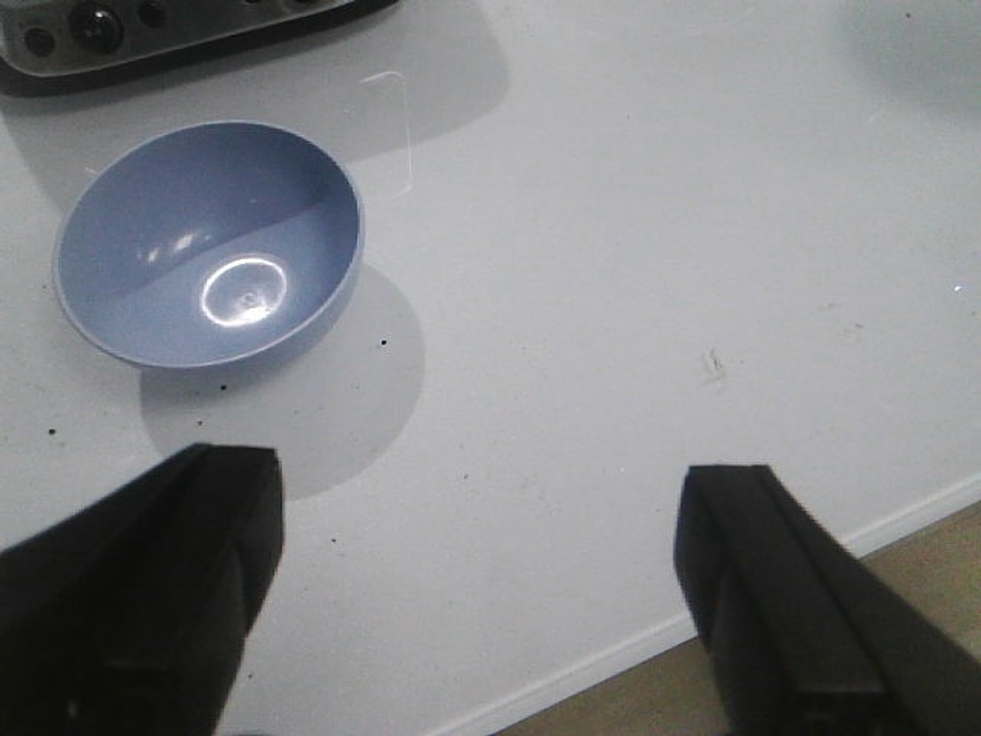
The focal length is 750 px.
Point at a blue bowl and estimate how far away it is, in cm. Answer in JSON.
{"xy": [212, 244], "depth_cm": 39.3}
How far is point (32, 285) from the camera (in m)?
0.390
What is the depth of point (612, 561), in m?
0.322
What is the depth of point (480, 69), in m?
0.465
